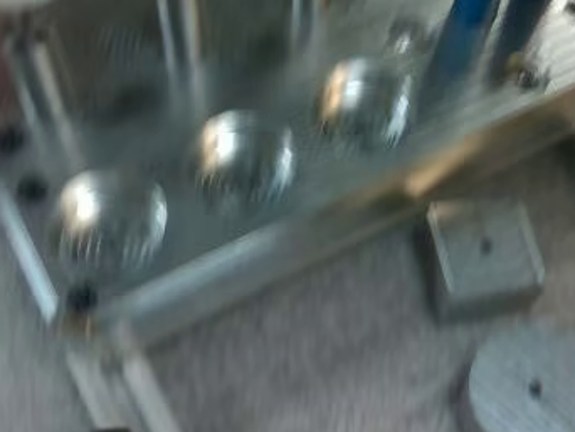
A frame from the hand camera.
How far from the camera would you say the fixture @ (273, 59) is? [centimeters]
About 40.0 cm

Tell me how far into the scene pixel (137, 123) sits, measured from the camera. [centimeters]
About 38.6 cm

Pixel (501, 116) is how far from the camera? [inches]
About 15.3 in

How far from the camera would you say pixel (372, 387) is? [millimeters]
About 402 mm

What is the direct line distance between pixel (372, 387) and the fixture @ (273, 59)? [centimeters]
About 13.4 cm

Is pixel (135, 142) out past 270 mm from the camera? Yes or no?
Yes

